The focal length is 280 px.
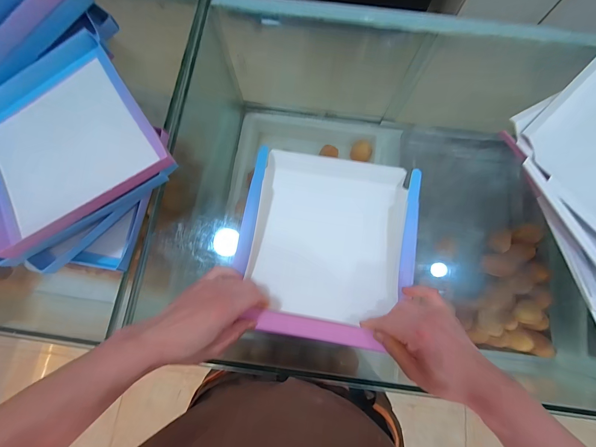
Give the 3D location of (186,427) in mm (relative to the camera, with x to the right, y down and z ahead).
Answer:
(-107, 195, 263)

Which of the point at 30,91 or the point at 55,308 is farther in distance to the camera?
the point at 55,308

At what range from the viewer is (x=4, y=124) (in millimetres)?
398

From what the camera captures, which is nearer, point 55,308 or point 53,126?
point 53,126

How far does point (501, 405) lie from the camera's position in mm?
267

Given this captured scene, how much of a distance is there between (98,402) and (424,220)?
0.774 metres

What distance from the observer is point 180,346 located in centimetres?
30.1

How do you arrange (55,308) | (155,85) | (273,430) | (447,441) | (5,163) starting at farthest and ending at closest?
1. (447,441)
2. (55,308)
3. (155,85)
4. (5,163)
5. (273,430)

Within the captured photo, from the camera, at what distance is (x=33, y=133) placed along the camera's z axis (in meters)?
0.404

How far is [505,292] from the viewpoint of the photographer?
67.3cm

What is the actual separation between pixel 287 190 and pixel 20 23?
42.3cm

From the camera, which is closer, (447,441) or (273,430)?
(273,430)

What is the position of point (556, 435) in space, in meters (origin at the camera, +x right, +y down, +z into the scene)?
(0.244, 0.200, 0.260)

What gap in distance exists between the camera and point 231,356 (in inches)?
23.99

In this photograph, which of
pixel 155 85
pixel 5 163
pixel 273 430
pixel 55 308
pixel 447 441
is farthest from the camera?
pixel 447 441

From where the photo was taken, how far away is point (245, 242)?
0.408 metres

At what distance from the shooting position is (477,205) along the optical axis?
79.0 cm

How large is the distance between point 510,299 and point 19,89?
3.376ft

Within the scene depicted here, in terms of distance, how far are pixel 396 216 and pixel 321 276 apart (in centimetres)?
15.0

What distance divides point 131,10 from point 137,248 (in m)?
0.462

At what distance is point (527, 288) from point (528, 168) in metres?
0.445

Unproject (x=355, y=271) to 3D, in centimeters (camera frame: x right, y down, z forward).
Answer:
(8.7, 7.2, 41.5)

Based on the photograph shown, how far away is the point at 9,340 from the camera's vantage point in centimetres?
136.0
